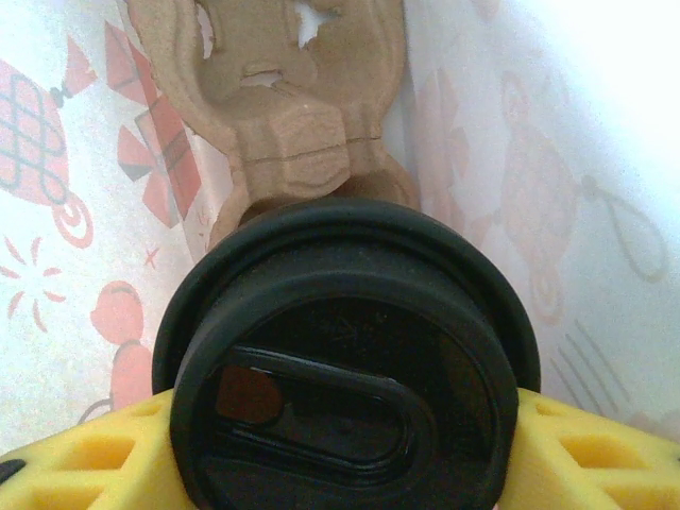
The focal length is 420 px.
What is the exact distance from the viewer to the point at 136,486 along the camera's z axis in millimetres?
62

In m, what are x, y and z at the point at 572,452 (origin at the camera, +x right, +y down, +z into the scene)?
(0.039, 0.032, 0.069)

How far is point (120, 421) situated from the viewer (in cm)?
7.7

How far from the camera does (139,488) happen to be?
63 mm

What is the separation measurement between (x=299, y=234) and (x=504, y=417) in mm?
52

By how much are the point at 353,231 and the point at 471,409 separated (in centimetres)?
4.0

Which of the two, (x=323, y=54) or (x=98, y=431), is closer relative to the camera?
(x=98, y=431)

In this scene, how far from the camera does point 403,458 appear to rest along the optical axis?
0.264ft

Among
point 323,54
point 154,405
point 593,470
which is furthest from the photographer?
point 323,54

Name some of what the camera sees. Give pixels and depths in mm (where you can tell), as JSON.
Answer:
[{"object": "coffee cup", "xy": [344, 351], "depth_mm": 76}, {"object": "pulp carrier", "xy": [296, 116]}]

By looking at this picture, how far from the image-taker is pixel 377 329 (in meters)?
0.07

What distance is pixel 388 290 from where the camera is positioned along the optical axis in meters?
0.07

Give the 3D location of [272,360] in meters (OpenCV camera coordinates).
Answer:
(-0.012, 0.018, 0.074)

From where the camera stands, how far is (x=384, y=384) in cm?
7.5

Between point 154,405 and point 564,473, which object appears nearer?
point 564,473

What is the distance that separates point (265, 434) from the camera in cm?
7.9
